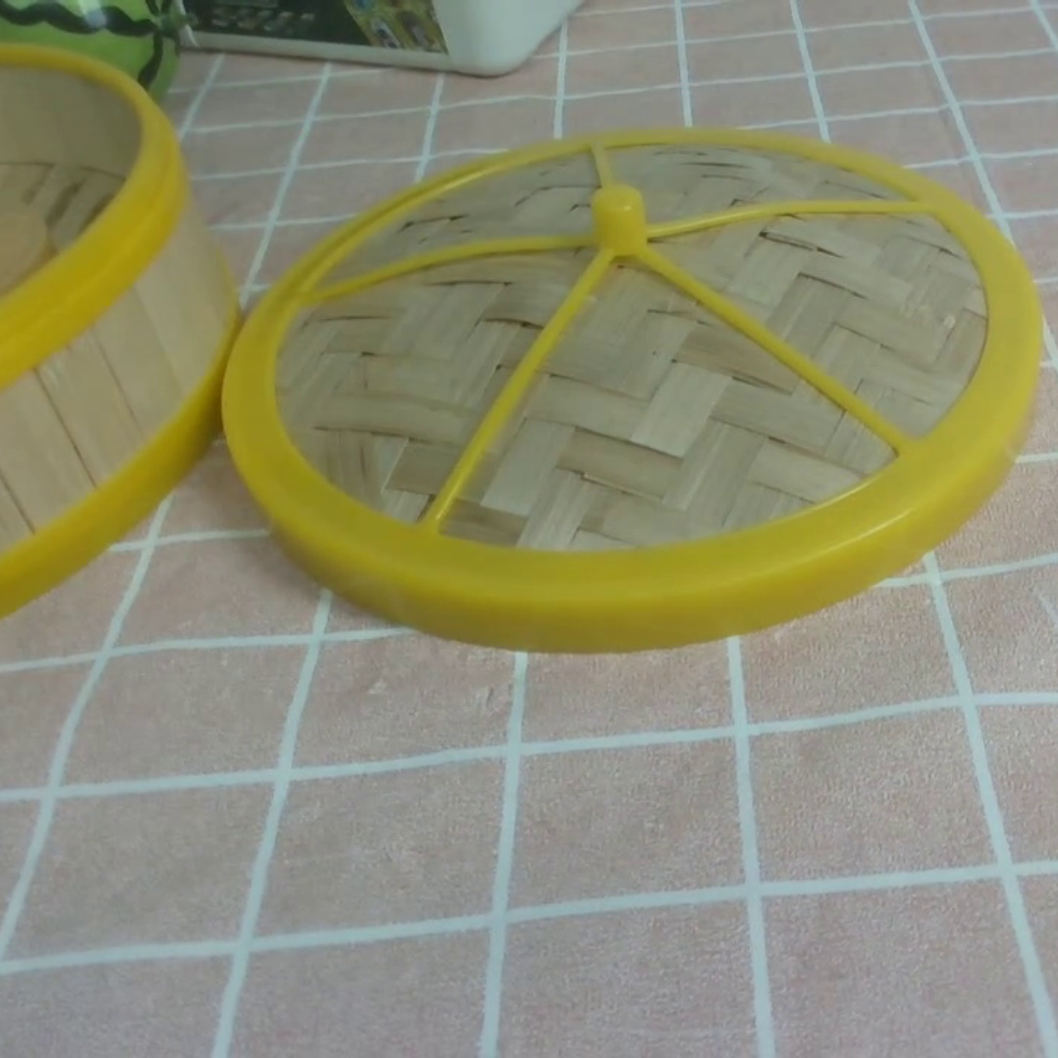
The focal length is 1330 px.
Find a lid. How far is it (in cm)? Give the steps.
Position in the image: (635, 379)
Edge pixels: (227, 417), (1038, 364)
Size in pixels = sqrt((1038 - 227)**2 + (417 - 364)**2) = 813 px
Actual size ~ 21.3 cm
Distance = focal length * actual size / size in pixels = 1330 * 21.3 / 813 = 34.8 cm
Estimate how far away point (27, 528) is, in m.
0.33
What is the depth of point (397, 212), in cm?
41.4
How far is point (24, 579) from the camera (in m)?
0.33
